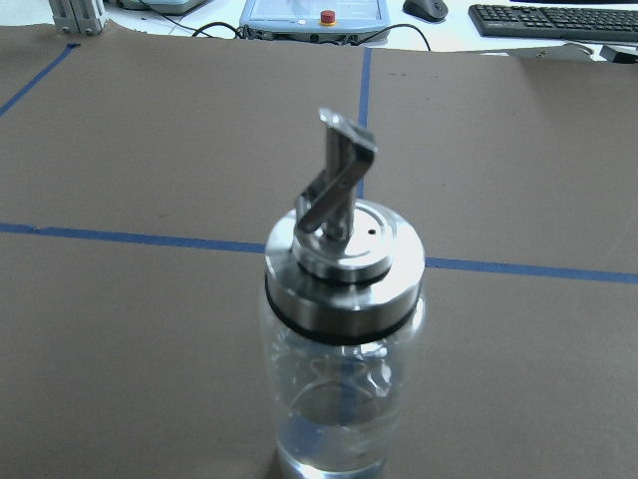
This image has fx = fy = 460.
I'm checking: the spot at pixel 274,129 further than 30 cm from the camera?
Yes
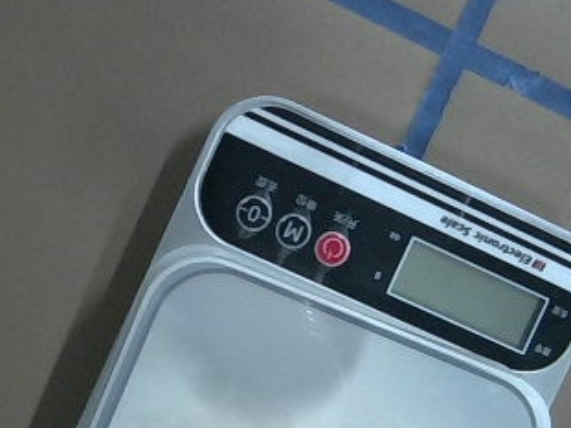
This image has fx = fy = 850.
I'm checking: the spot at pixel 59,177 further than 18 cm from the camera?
Yes
